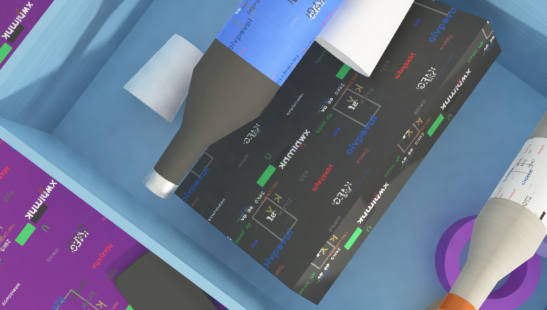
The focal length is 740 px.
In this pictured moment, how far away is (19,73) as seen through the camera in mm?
671

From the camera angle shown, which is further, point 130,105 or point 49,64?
point 130,105

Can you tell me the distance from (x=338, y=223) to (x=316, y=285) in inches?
2.69

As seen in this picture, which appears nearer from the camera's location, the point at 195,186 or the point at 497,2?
the point at 497,2

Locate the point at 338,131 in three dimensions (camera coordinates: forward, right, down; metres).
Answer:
(0.746, 0.065, -0.024)

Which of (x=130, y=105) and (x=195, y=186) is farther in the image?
(x=130, y=105)

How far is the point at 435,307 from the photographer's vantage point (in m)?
0.83

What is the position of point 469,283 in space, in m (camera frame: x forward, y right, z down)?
(0.652, 0.172, 0.113)

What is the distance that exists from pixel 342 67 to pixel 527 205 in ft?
0.78

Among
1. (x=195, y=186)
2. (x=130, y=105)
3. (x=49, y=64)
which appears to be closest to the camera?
(x=49, y=64)

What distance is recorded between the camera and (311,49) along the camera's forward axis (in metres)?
0.81

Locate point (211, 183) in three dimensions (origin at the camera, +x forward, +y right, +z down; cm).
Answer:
(79.9, -6.7, 3.1)

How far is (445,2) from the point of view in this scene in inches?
32.41

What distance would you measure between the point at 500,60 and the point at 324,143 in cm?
26.4

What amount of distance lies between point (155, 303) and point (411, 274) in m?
0.30

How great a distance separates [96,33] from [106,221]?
22.2 cm

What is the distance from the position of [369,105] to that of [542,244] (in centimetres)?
23.3

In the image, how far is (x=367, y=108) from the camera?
74.0cm

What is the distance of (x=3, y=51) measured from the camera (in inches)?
34.47

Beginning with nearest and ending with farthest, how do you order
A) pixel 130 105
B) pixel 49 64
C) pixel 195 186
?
pixel 49 64, pixel 195 186, pixel 130 105

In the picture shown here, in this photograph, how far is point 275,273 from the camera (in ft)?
2.33

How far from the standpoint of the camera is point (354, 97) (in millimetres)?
755

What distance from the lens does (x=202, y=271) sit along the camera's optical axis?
672 mm
